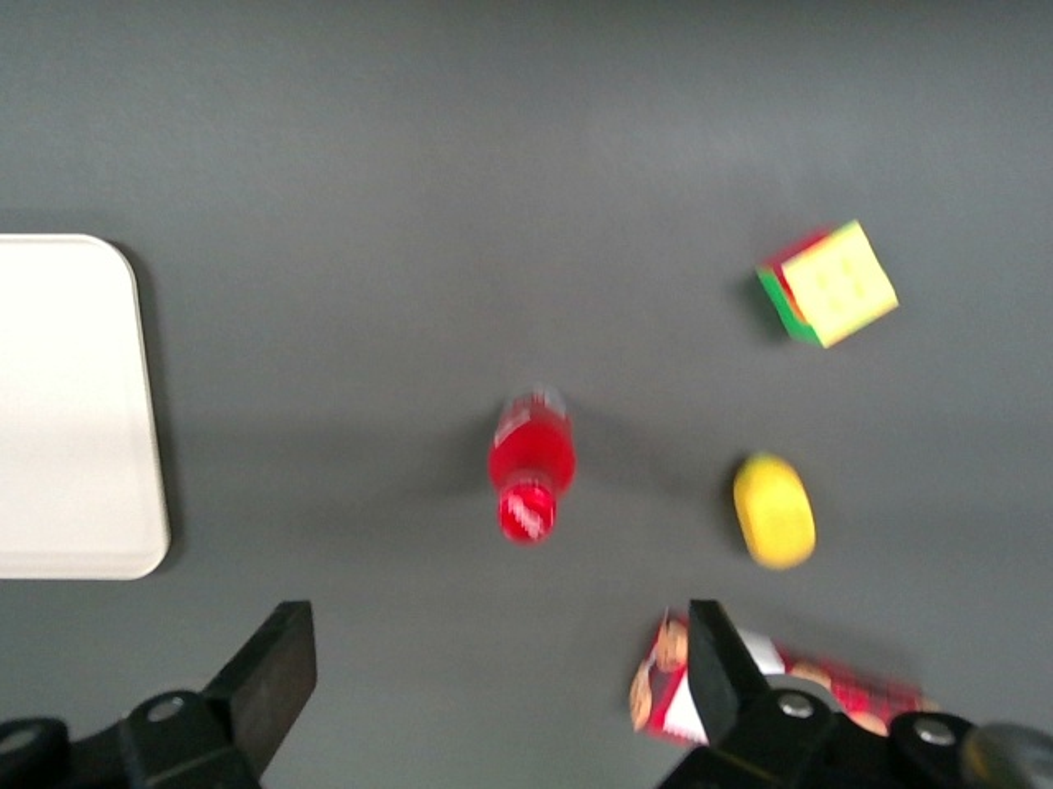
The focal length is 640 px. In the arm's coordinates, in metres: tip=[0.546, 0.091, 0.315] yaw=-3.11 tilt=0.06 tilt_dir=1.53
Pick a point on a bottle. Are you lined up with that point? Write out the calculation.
Bottle: pixel (532, 451)
Spot straight below the gripper: (525, 381)
Gap right in the picture ≈ 0.006 m
Gap up in the picture ≈ -0.017 m
Picture right, in the arm's axes = (cos(yaw), sin(yaw)) = (cos(-3.11), sin(-3.11)) = (-1.000, -0.032)
Picture up, in the arm's axes = (-sin(yaw), cos(yaw)) = (0.032, -1.000)
Move = gap right × picture right + gap up × picture up = 0.006 × (-1.000, -0.032) + (-0.017) × (0.032, -1.000) = (-0.007, 0.017) m
Goal = tip + move = (0.546, 0.091) + (-0.007, 0.017) = (0.539, 0.108) m
Distance to move = √((-0.007)² + 0.017²) = 0.018 m
Lined up (within 0.02 m)? 0.018 < 0.02, so yes
